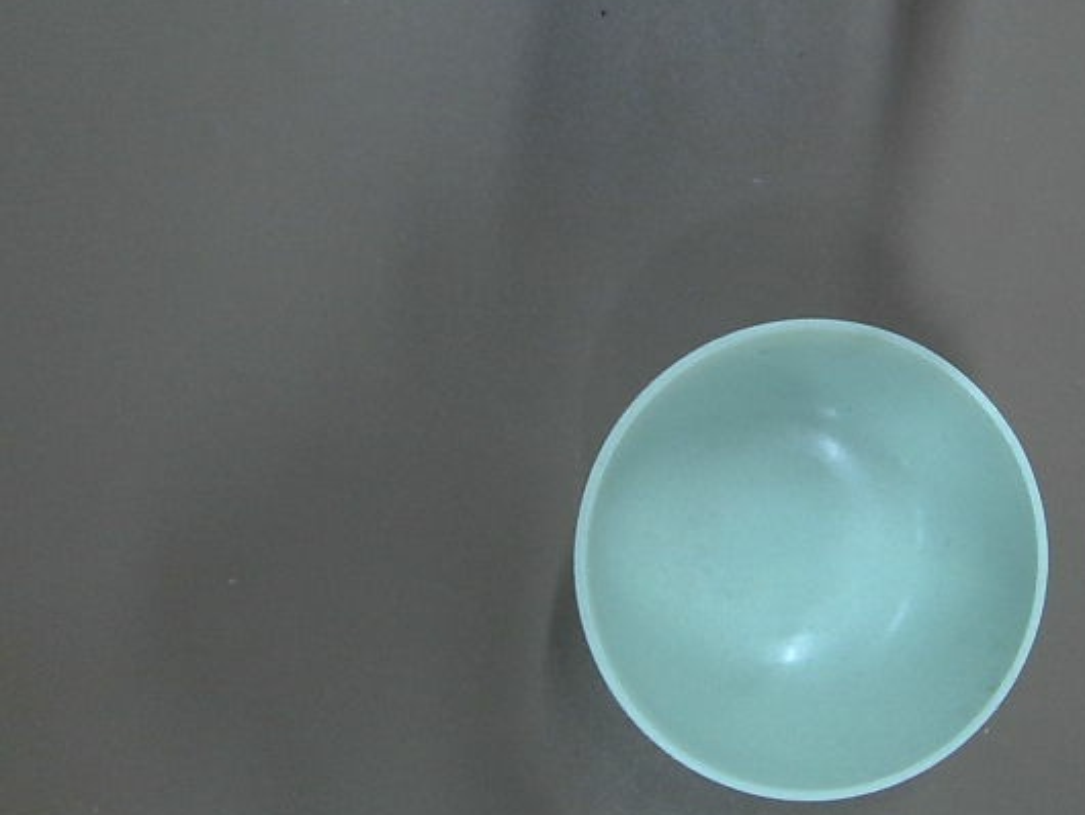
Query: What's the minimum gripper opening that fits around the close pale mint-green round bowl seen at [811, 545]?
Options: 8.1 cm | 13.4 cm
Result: 13.4 cm
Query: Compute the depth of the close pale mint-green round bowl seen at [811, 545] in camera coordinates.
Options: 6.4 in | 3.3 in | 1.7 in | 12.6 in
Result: 12.6 in
